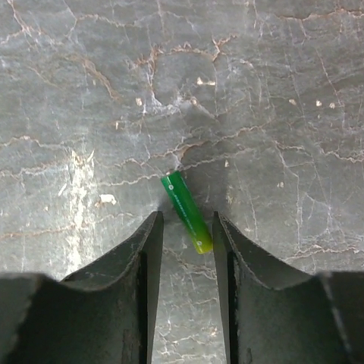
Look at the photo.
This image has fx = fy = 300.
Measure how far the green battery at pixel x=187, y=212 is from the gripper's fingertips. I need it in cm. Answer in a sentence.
Measured from the fingertips, the green battery at pixel x=187, y=212 is 0.4 centimetres away.
